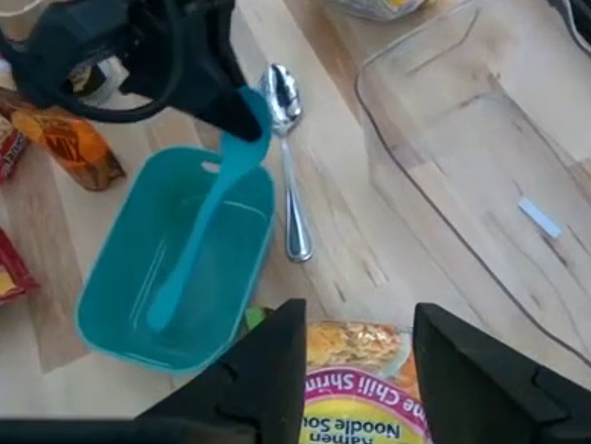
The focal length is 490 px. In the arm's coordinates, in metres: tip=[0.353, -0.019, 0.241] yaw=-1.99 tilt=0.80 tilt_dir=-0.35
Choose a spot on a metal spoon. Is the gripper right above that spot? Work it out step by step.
Metal spoon: at (283, 157)
Where the gripper would land: (360, 415)
Error right in the picture ≈ -0.058 m
Error up in the picture ≈ 0.214 m
Picture right, in the arm's axes = (cos(yaw), sin(yaw)) = (cos(-1.99), sin(-1.99)) = (-0.407, -0.913)
Picture up, in the arm's axes = (-sin(yaw), cos(yaw)) = (0.913, -0.407)
Move = error right * picture right + error up * picture up = -0.058 * (-0.407, -0.913) + 0.214 * (0.913, -0.407) = (0.219, -0.034) m
Target = tip + move = (0.353, -0.019) + (0.219, -0.034) = (0.572, -0.053) m
Distance to move = sqrt(0.219^2 + (-0.034)^2) = 0.222 m
Lined up (within 0.02 m)? 0.222 >= 0.02, so no
